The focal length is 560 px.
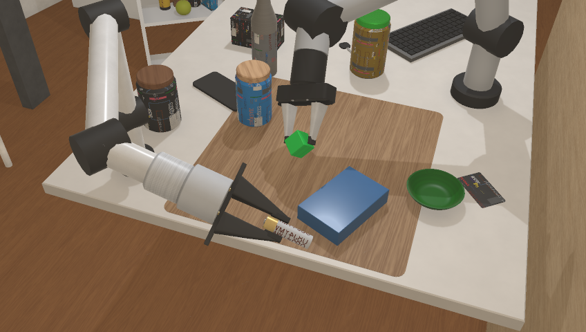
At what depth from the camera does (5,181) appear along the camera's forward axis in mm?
2257

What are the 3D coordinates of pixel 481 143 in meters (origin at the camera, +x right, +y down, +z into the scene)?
(0.397, -0.047, 1.170)

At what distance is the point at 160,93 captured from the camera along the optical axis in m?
1.107

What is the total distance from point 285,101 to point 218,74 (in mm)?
339

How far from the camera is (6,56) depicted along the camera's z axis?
8.004 ft

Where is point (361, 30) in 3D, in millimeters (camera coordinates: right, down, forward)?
(157, -308, 1265)

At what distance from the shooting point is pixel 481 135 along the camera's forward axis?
119.2cm

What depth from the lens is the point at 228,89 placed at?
50.59 inches

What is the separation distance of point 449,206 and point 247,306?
101.1 cm

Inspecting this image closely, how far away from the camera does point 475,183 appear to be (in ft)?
3.534

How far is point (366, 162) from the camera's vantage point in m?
1.116

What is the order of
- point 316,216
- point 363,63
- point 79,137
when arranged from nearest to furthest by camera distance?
1. point 79,137
2. point 316,216
3. point 363,63

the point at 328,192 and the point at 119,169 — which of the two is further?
the point at 328,192

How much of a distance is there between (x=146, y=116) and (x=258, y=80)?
0.237 meters

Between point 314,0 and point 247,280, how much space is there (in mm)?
1157

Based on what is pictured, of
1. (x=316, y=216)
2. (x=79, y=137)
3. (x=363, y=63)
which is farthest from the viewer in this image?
(x=363, y=63)

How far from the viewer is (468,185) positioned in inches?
42.27

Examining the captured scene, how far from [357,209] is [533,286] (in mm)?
597

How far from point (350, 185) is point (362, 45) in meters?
0.418

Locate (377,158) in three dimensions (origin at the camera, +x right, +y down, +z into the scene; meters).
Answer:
(0.172, -0.015, 1.126)

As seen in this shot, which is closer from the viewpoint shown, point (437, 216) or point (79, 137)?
point (79, 137)

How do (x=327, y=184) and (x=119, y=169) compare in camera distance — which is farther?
(x=327, y=184)

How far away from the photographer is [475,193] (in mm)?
1057
